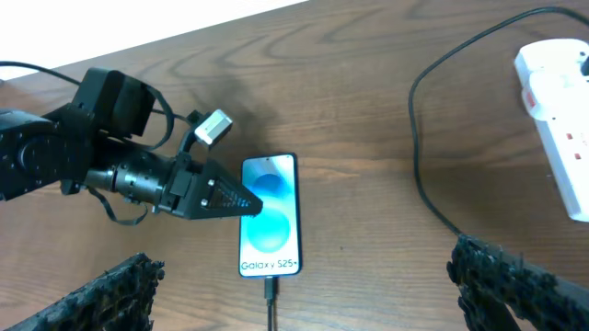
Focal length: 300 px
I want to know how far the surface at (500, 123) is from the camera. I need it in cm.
34.5 cm.
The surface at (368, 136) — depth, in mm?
394 mm.
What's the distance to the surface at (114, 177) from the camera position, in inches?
12.0 in.
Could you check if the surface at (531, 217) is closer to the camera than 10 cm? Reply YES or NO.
NO.
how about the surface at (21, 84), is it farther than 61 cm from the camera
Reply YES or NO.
YES.
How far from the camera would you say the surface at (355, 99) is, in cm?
42.3 cm.
